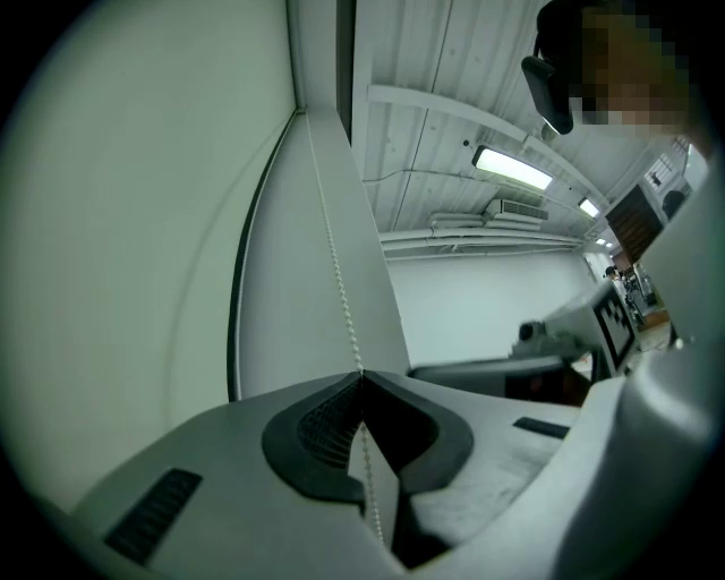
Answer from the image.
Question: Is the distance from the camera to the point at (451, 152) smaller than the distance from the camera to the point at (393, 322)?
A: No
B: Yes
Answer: A

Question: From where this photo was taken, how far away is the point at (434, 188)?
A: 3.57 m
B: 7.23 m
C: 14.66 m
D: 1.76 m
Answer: D

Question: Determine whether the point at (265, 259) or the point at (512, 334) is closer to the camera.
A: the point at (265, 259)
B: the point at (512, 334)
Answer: A

